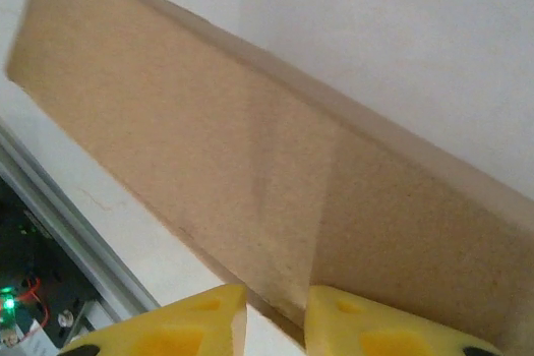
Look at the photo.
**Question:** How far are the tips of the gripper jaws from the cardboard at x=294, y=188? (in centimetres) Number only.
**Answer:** 2.7

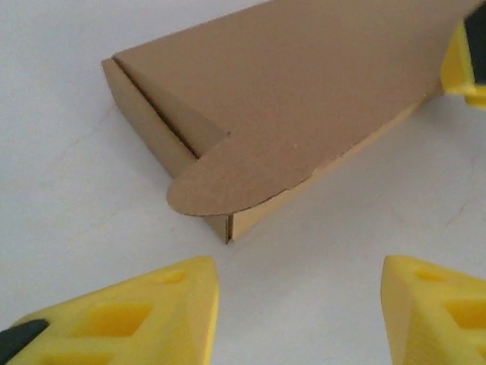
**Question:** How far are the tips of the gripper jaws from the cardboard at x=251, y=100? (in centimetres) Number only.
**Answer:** 14.4

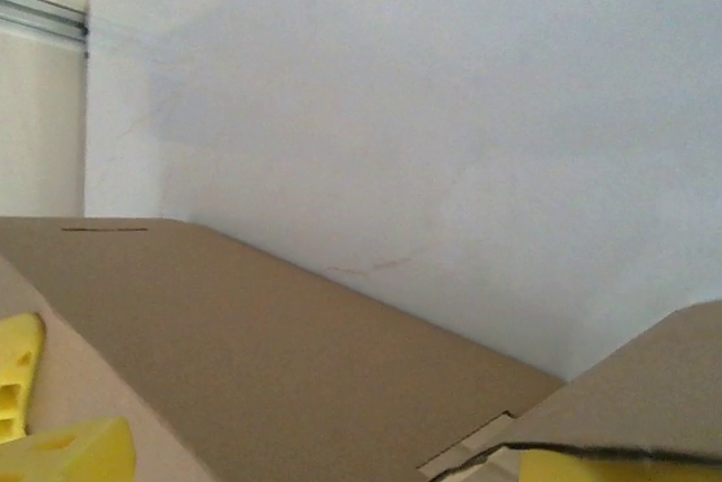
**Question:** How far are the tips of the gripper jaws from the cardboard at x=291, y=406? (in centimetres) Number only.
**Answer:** 7.1

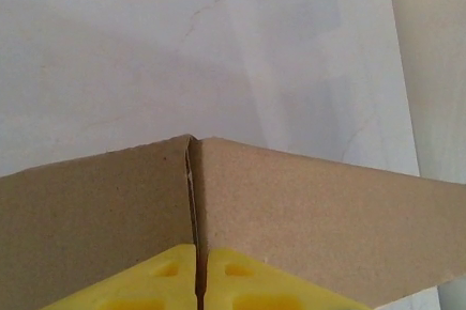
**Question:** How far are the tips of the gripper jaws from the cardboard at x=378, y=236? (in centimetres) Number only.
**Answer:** 9.6

